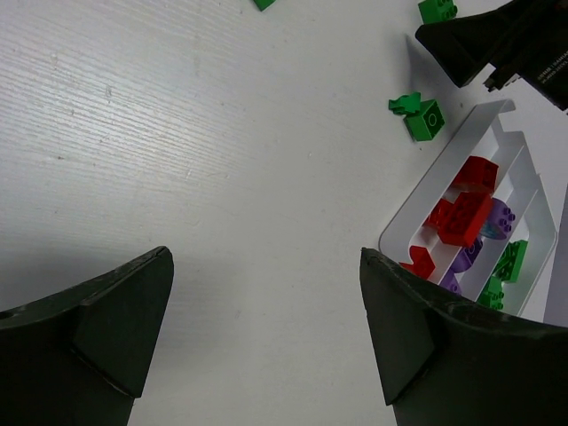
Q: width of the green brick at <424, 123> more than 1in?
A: Yep
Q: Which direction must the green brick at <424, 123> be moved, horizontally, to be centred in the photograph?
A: Left
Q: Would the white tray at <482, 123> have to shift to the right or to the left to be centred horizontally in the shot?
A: Left
